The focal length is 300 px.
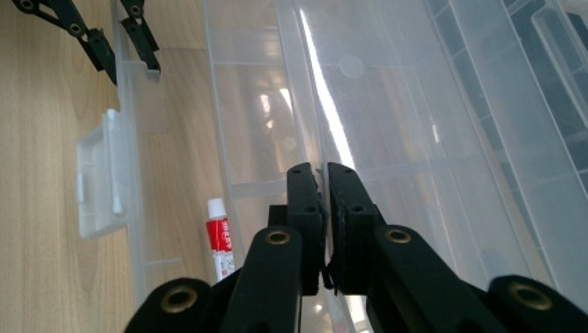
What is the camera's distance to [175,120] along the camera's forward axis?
11.20 inches

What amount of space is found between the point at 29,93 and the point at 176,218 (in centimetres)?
16.2

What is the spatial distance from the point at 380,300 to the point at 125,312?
0.226 metres

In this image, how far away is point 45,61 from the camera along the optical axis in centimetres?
26.5

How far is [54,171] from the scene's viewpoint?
0.787 feet

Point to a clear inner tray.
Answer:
[416, 104]

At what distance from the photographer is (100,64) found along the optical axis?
0.663ft

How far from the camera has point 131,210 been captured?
162 millimetres

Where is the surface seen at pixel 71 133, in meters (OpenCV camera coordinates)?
(-0.187, -0.028, 0.253)

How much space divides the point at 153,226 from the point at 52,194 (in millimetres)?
79

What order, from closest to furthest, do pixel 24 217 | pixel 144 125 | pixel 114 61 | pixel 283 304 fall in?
pixel 283 304
pixel 114 61
pixel 24 217
pixel 144 125

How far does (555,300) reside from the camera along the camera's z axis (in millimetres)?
54

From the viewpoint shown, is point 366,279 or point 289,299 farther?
point 366,279

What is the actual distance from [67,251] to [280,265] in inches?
9.38

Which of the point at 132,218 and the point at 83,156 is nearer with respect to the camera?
the point at 132,218

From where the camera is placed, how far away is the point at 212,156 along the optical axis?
28.4 centimetres

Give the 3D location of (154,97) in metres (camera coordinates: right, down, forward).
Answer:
(-0.132, -0.065, 0.285)

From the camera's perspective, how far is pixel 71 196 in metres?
0.238
